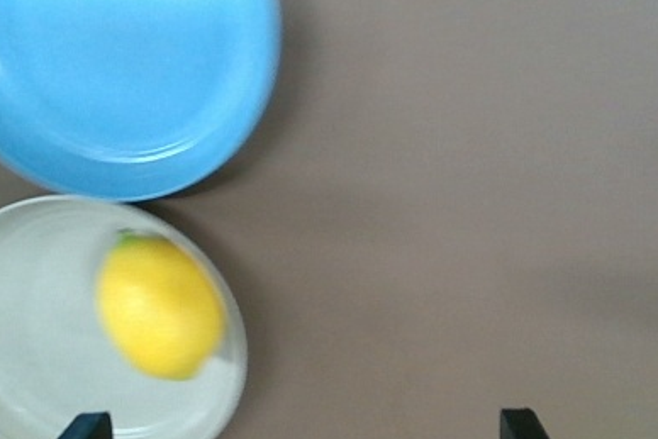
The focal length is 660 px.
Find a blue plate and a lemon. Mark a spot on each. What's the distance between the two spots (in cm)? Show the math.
Blue plate: at (94, 4), depth ≈ 35.7 cm
Lemon: at (156, 300), depth ≈ 37.3 cm
Gap across the image ≈ 16.8 cm
Depth gap = 37.3 - 35.7 = 1.6 cm
Distance = √(gap across the image² + depth gap²) = √(16.8² + 1.6²) = 16.9 cm
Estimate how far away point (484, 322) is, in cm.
40.5
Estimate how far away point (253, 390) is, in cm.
45.0
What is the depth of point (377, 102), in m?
0.366
